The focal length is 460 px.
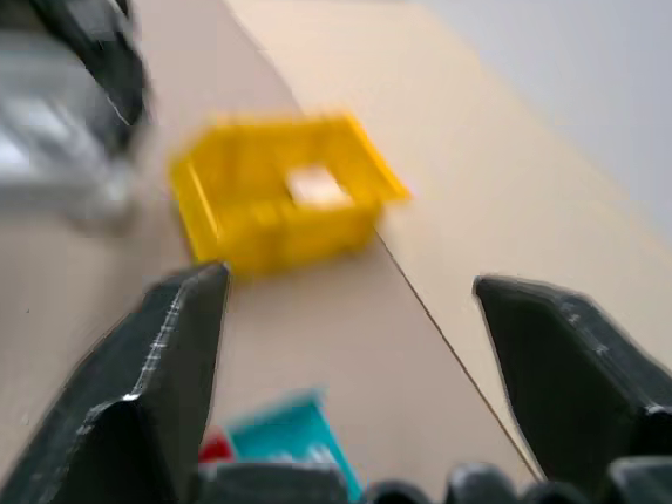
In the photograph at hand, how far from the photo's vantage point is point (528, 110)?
2.338 ft

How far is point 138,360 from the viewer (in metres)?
0.060

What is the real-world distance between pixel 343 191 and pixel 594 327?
15.07 inches

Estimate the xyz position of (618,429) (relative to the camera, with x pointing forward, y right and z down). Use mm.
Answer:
(61, 37, 23)

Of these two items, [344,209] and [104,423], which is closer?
[104,423]

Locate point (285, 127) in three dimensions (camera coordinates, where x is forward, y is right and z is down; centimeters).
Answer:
(40.1, -4.4, -10.8)

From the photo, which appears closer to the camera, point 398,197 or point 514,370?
point 514,370

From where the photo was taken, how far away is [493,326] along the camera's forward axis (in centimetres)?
9.5

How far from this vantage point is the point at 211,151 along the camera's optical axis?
38.1cm

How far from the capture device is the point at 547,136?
27.18 inches

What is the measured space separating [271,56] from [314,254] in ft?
1.229

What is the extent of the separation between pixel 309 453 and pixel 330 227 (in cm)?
16.5

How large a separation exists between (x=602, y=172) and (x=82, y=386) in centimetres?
71.5

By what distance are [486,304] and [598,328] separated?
31 mm

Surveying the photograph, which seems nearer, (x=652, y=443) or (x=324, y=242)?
(x=652, y=443)

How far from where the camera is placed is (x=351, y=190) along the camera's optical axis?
1.442ft

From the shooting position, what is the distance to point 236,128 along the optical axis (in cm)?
37.7

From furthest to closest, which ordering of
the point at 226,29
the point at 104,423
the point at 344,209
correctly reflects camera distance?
1. the point at 226,29
2. the point at 344,209
3. the point at 104,423

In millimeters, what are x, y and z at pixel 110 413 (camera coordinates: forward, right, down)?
(55, -27, 20)

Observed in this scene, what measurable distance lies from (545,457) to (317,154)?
0.391 meters

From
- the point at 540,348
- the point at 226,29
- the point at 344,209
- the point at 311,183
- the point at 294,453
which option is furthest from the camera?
the point at 226,29

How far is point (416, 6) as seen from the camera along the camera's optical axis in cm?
86.9

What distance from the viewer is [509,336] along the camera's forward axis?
0.088 m
